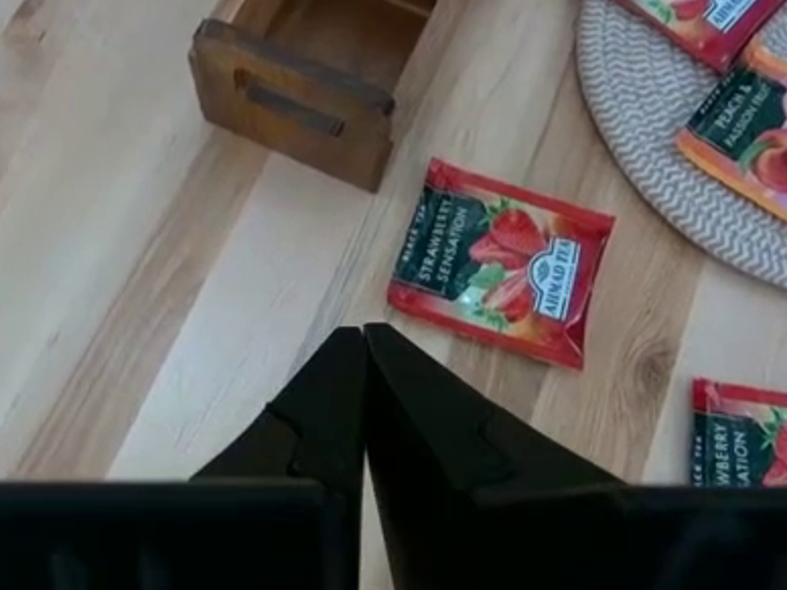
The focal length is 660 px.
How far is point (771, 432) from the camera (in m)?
0.23
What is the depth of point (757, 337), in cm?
24.8
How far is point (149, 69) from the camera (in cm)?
28.0
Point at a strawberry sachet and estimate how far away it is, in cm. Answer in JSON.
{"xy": [497, 260], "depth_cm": 25.0}
